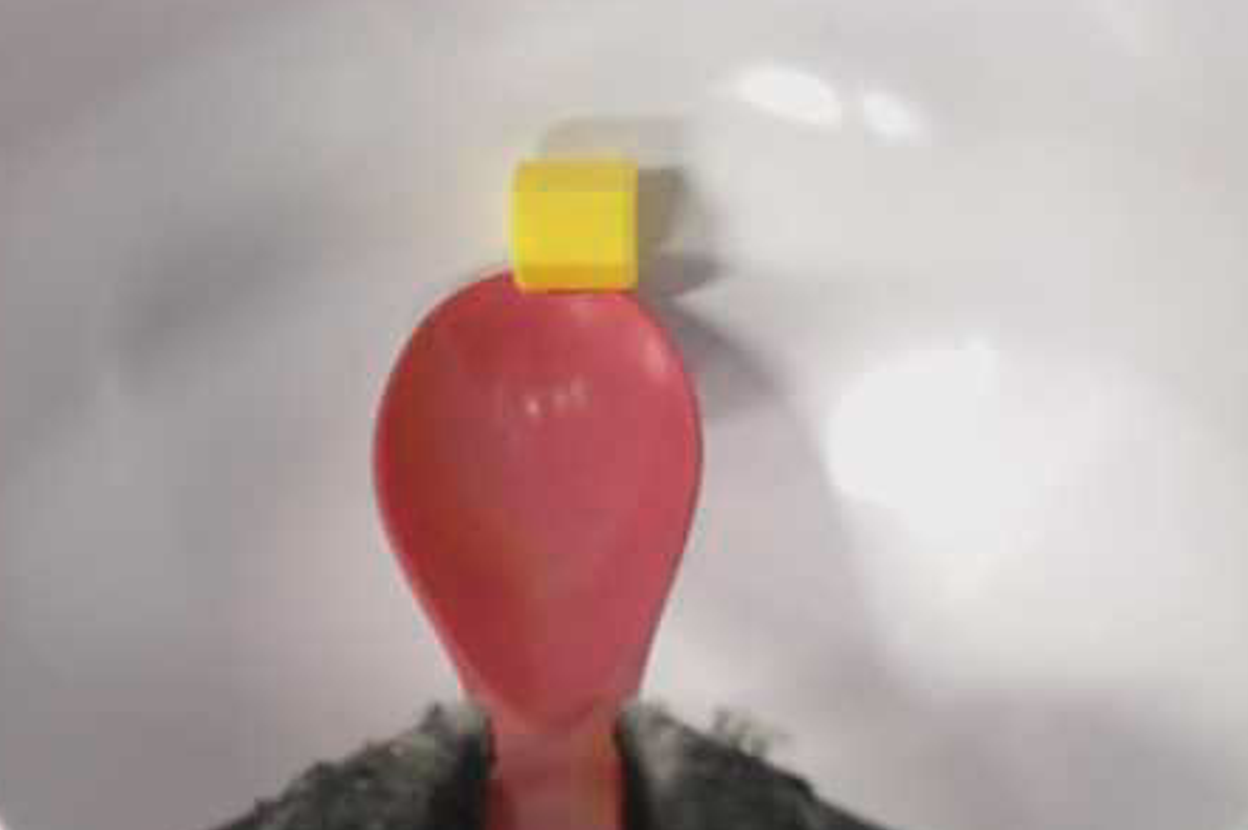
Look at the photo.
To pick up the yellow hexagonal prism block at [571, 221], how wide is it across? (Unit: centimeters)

1.4

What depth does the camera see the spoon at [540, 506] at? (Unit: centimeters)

18.6

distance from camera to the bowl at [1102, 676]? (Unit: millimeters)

197

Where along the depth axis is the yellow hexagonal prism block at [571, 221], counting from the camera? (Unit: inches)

7.8

